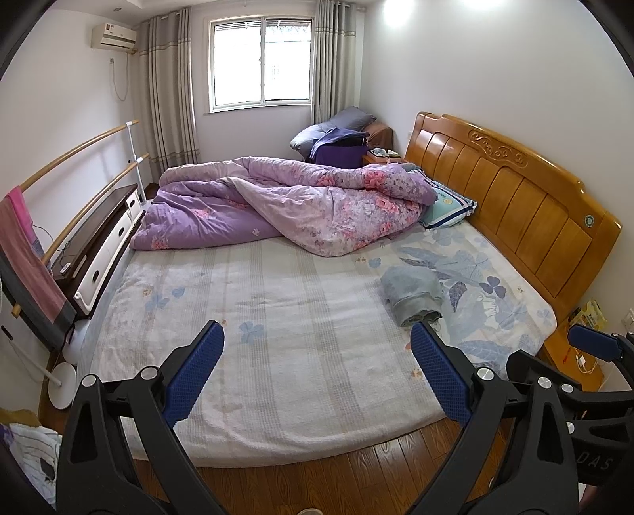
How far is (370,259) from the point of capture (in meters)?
1.063

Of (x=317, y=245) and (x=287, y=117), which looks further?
(x=287, y=117)

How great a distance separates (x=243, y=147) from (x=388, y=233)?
2714 mm

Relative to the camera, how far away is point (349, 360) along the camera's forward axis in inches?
26.99

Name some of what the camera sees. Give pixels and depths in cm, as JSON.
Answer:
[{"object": "bed sheet", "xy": [277, 317], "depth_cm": 79.9}, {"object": "grey garment", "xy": [413, 293], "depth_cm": 79.1}, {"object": "purple floral quilt", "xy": [301, 202], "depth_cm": 113.5}]

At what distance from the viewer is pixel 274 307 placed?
2.725 feet

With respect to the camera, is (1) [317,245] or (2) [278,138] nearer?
(1) [317,245]

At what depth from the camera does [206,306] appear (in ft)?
2.655

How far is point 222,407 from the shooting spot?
0.538m

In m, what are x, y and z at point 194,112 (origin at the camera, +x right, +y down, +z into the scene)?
(-1.659, -1.924, 2.544)

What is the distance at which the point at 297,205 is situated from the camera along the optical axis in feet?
3.693

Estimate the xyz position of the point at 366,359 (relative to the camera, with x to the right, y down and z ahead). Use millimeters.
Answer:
(146, 318, 685)

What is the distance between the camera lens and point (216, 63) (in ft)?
7.540

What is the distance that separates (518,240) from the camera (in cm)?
96.9

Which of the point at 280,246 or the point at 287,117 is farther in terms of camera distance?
the point at 287,117

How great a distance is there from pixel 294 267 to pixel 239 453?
2.384 feet

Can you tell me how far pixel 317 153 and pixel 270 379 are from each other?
7.152 feet

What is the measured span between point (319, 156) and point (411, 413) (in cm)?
229.3
